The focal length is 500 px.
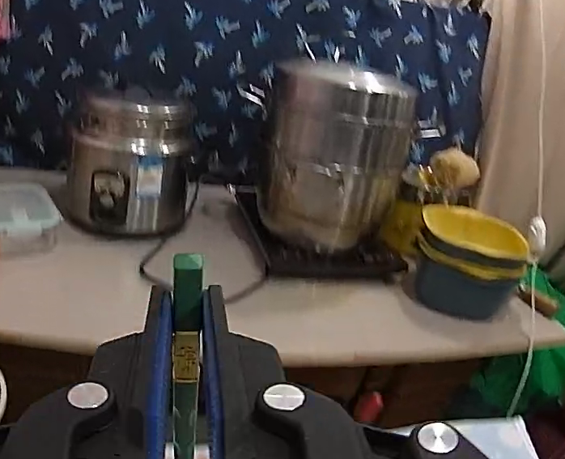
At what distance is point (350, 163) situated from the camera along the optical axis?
2.710 ft

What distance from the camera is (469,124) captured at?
1.154 meters

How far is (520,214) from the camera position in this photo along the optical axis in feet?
4.000

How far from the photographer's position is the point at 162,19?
99.7 centimetres

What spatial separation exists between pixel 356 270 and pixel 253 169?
1.486 ft

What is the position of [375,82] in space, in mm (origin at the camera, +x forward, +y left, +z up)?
(795, -160, 237)

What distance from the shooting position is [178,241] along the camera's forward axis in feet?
3.090

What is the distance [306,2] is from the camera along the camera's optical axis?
1053mm

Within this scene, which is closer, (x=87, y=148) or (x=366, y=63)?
(x=87, y=148)

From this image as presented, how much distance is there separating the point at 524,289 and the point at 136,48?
0.997 m

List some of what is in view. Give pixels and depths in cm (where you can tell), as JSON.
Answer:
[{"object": "steel steamer pot", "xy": [336, 162], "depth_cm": 82.2}, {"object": "counter", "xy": [314, 316], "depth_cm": 79.6}, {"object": "green chopstick", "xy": [185, 421]}, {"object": "rice cooker", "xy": [133, 171], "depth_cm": 83.5}]

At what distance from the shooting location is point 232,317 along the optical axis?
2.456 ft

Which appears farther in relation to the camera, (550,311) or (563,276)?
(563,276)

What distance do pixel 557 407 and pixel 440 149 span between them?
2.281 feet

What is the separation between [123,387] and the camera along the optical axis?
0.082m

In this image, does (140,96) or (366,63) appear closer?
(140,96)

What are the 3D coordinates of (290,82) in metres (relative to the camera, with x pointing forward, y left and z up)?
(0.820, -0.017, 0.246)

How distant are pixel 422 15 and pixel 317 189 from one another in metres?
0.599
